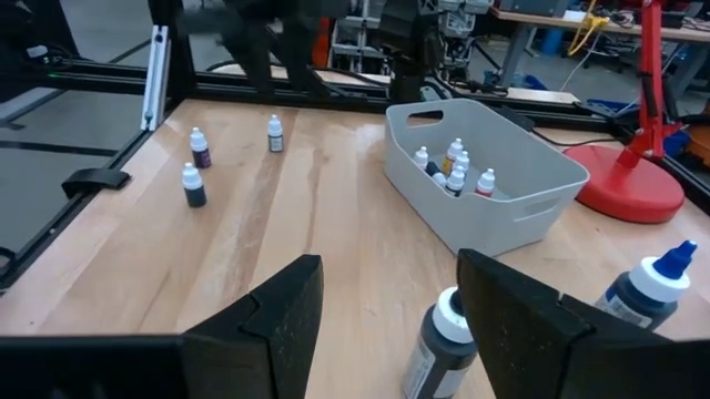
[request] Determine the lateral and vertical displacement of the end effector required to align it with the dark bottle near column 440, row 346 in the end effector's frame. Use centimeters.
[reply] I'd say 3 cm right and 9 cm down.
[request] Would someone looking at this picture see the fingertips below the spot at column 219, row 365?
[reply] No.
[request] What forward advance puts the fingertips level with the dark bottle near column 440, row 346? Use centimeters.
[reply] 6 cm forward.
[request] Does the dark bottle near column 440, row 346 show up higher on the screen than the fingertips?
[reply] No.
